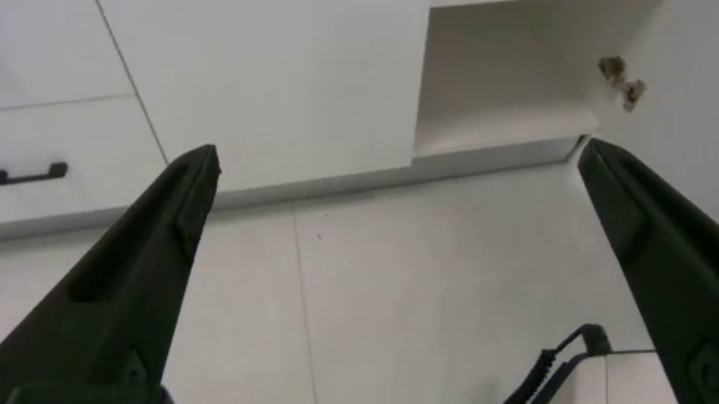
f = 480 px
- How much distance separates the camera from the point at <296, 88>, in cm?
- ~62.9 cm
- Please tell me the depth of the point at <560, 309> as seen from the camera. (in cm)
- ~74.7 cm
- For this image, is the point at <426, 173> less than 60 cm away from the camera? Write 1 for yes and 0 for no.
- 0
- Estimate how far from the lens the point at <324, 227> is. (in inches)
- ~32.7 in
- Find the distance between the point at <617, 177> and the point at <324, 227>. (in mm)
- ~730 mm
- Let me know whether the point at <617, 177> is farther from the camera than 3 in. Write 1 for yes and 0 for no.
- 1
